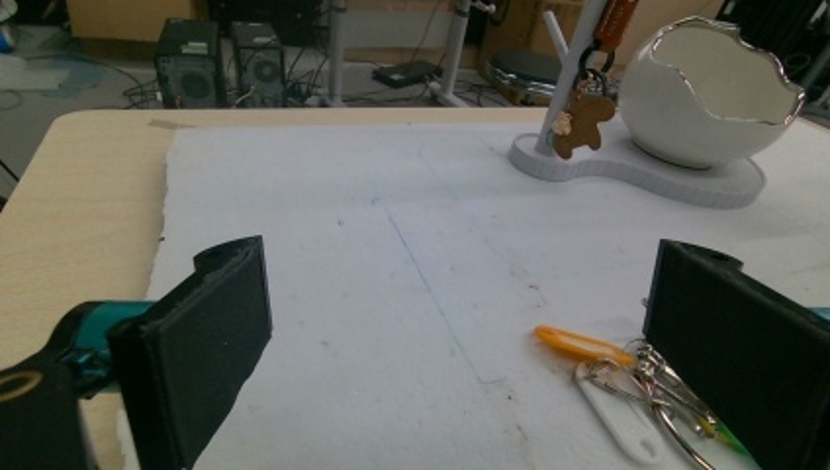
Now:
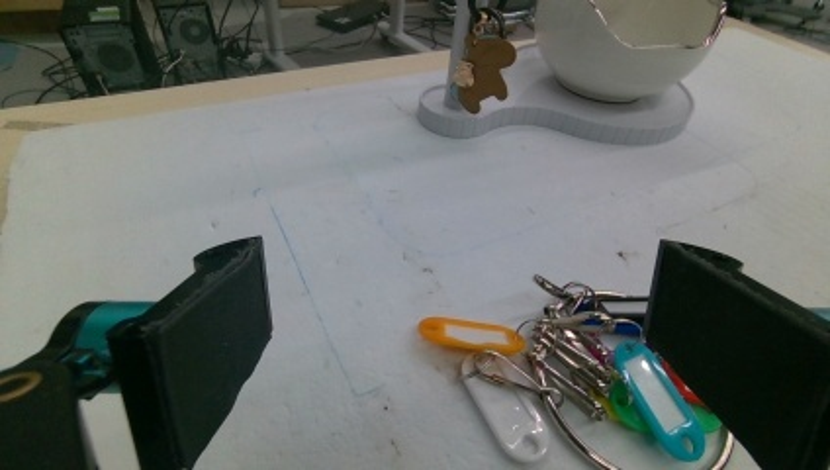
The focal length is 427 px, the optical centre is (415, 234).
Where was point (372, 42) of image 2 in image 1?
[422, 99]
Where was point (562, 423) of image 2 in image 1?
[675, 433]
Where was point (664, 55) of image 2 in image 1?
[747, 128]
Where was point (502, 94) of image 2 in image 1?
[595, 145]
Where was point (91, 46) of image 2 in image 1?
[177, 73]
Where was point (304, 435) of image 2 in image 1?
[438, 409]
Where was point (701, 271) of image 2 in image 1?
on the gripper
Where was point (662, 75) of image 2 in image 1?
[739, 147]
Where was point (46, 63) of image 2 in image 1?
[127, 85]
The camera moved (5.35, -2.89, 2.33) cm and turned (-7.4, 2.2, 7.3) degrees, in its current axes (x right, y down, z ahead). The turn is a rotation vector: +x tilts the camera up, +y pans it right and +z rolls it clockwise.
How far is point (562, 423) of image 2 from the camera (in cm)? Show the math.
In image 1: (675, 433)
Lens distortion: small
Without the rotation = (675, 433) rotated by (7.4, -2.2, -7.3) degrees = (660, 335)
Disparity in x = 660 − 562 = 98 px
Pixels from centre = 660 − 415 = 245 px
Depth = (focal length × move right − pixels from centre × move ahead) ÷ disparity = (427 × 5.35 − 245 × 2.33) ÷ 98 = (2284.45 − 570.85) ÷ 98 = 1713.6 ÷ 98 = 17.5 cm
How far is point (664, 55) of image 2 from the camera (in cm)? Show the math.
In image 1: (747, 128)
Lens distortion: small
Without the rotation = (747, 128) rotated by (7.4, -2.2, -7.3) degrees = (717, 29)
Disparity in x = 717 − 664 = 53 px
Pixels from centre = 717 − 415 = 302 px
Depth = (focal length × move right − pixels from centre × move ahead) ÷ disparity = (427 × 5.35 − 302 × 2.33) ÷ 53 = (2284.45 − 703.66) ÷ 53 = 1580.79 ÷ 53 = 29.8 cm
